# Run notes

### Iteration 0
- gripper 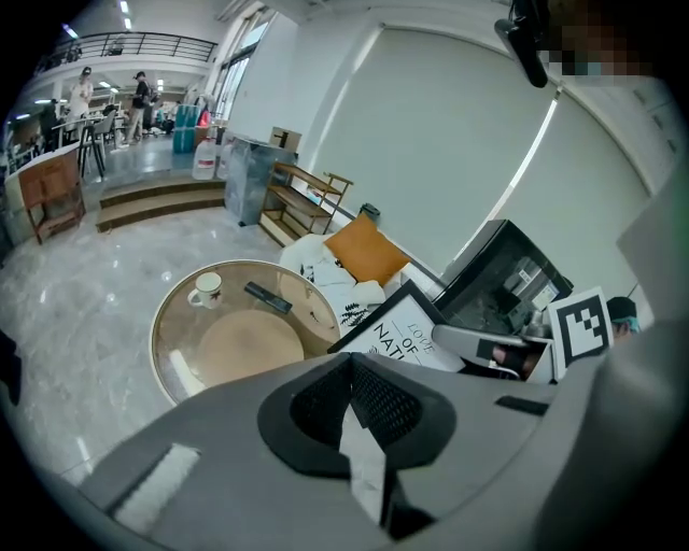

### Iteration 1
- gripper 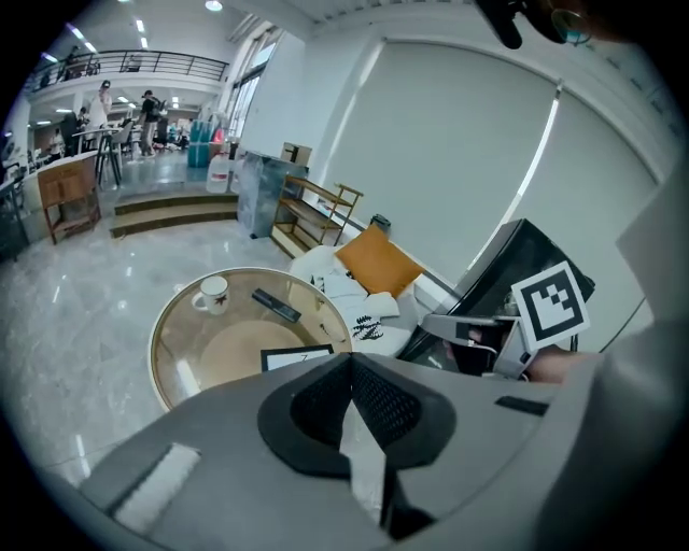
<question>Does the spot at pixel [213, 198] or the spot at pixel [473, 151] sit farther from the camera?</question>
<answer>The spot at pixel [213, 198]</answer>
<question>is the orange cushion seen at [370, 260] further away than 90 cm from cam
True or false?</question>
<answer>True</answer>
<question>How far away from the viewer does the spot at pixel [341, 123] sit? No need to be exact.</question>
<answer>Approx. 136 cm</answer>
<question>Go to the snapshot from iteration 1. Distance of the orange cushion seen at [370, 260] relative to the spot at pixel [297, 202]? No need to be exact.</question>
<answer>Approx. 98 cm</answer>
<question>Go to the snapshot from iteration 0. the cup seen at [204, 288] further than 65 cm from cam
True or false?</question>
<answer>False</answer>
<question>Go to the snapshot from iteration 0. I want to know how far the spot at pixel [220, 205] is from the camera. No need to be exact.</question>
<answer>Approx. 153 cm</answer>
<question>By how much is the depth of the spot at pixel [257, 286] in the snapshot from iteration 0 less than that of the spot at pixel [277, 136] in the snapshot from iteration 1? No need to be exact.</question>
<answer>118 cm</answer>
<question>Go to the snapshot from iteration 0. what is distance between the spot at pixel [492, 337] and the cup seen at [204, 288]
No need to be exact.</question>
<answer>Approx. 57 cm</answer>
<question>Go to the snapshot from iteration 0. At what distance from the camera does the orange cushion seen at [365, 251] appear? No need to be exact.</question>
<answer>Approx. 114 cm</answer>
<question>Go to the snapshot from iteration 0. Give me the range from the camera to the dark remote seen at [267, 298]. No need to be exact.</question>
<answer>Approx. 52 cm</answer>
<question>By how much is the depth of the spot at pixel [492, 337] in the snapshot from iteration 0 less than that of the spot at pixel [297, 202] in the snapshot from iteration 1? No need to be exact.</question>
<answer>139 cm</answer>
